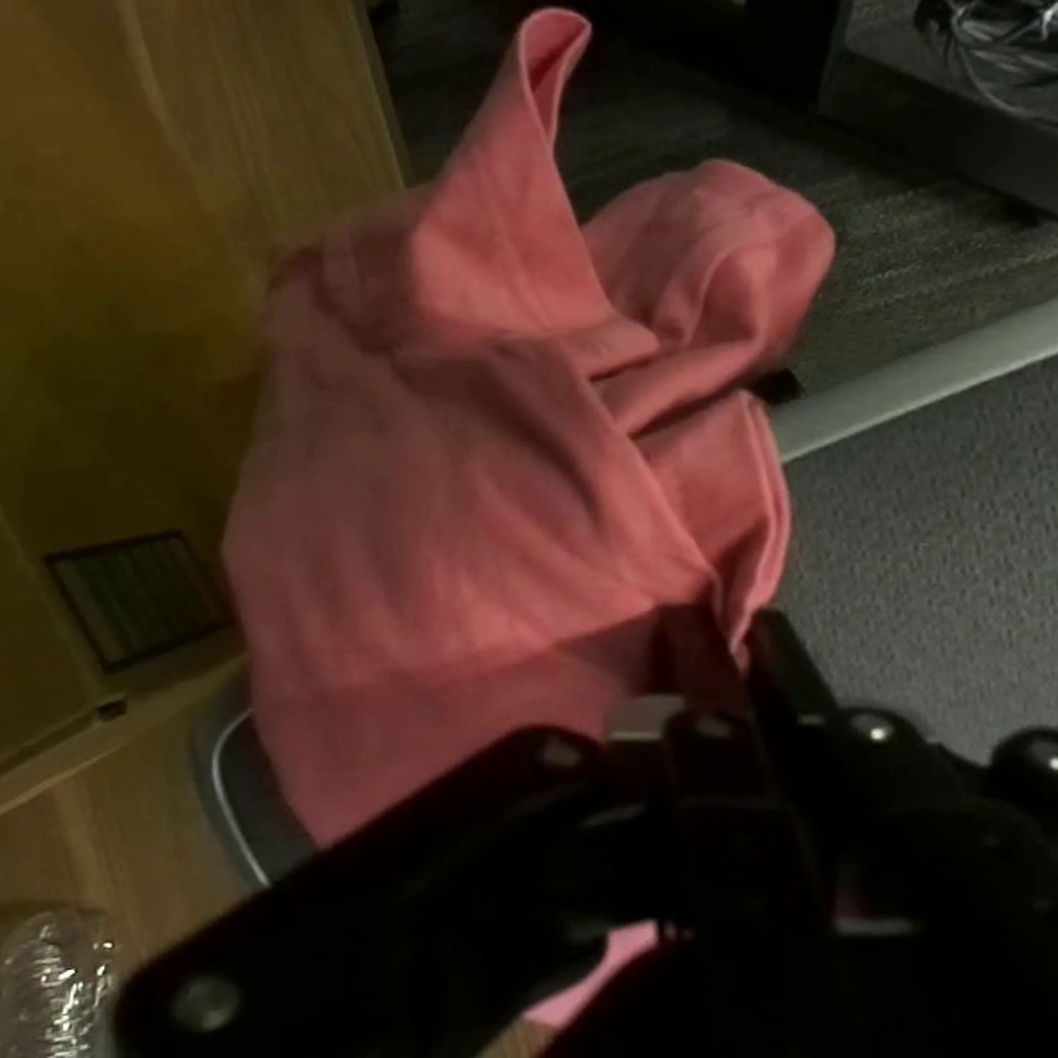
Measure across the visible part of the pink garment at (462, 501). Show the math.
True size ≈ 12.2 cm
Opposite edges: (256, 706), (780, 188)
Size in pixels = sqrt((780 - 256)^2 + (706 - 188)^2) = 737 px
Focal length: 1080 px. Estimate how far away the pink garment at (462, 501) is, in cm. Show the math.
Depth = focal length * true size / size in pixels = 1080 * 12.2 / 737 = 17.9 cm
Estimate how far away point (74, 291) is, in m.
0.38
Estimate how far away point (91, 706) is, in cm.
29.4
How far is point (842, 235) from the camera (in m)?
1.24
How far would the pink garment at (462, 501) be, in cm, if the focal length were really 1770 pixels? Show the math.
Depth = focal length * true size / size in pixels = 1770 * 12.2 / 737 = 29.3 cm
